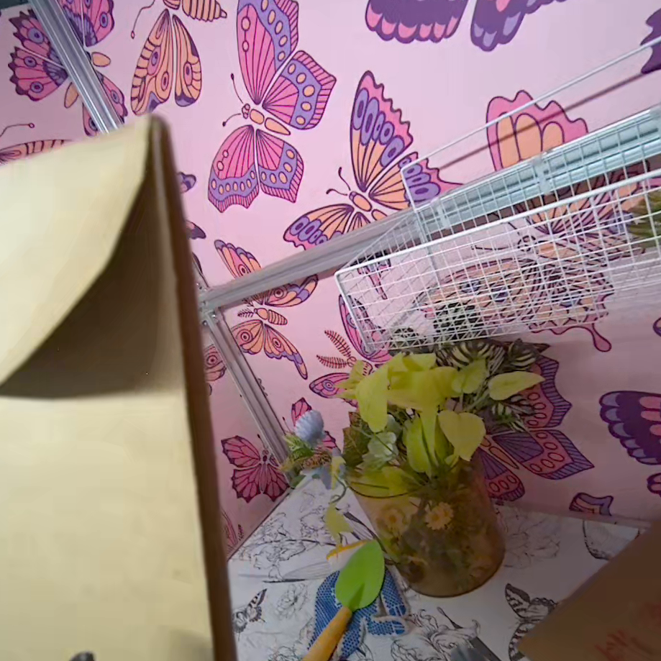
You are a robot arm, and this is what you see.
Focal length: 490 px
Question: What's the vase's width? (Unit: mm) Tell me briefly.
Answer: I'd put it at 139 mm.

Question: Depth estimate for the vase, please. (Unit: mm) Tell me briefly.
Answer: It's about 560 mm away.

